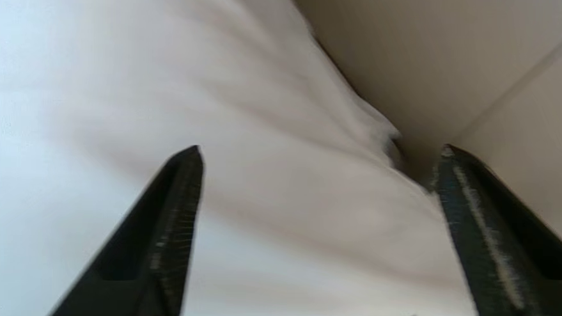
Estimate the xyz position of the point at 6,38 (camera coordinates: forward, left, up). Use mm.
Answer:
(225, 148, 64)

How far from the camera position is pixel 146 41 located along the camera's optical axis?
0.243m

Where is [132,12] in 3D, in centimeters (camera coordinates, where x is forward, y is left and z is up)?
(24.3, 8.6, 8.4)

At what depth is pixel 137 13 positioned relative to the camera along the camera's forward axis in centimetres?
24.4

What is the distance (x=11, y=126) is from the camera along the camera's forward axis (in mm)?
215

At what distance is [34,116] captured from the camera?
0.217 meters

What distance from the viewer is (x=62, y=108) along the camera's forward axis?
221 mm

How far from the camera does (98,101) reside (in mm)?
226

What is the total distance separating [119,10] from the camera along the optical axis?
24.0cm

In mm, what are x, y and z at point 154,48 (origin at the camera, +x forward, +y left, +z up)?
(244, 74, 64)

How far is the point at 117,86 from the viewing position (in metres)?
0.231

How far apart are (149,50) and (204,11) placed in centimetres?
4.9

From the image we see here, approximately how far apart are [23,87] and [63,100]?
2.1 centimetres

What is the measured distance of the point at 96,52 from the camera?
0.231 meters
